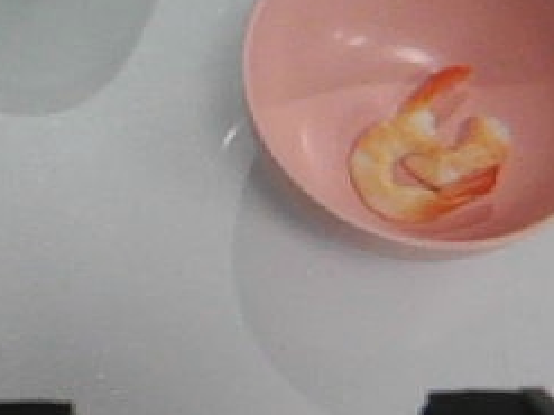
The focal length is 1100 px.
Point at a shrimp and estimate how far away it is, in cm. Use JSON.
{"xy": [456, 171], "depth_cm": 41.6}
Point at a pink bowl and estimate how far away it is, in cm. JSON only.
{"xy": [382, 5], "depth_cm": 43.1}
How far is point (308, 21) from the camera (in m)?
0.417
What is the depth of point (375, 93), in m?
0.435
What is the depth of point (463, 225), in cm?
40.7
